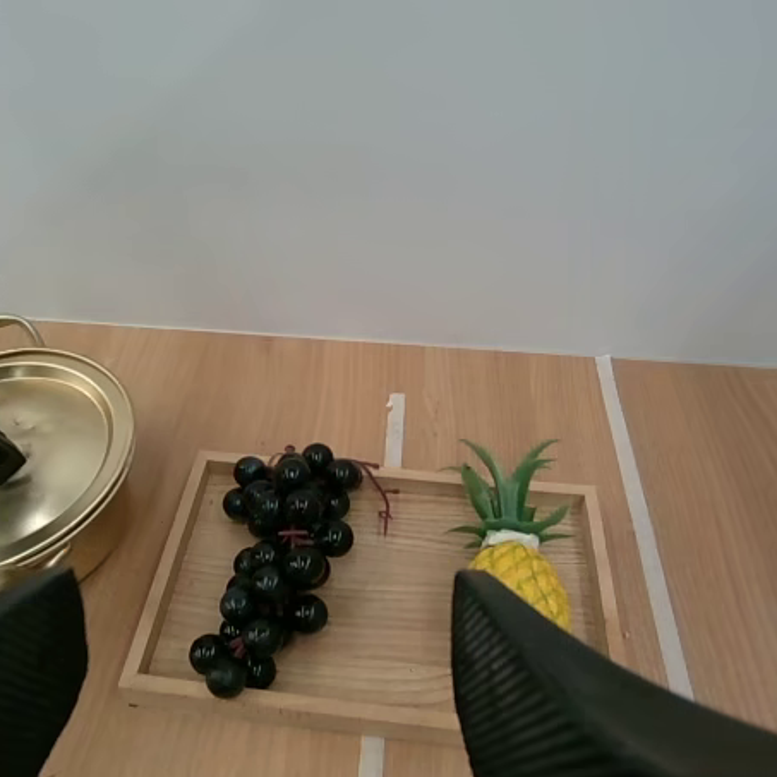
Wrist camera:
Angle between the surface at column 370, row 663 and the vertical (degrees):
90
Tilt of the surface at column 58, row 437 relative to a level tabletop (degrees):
9
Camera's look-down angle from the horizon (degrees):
45
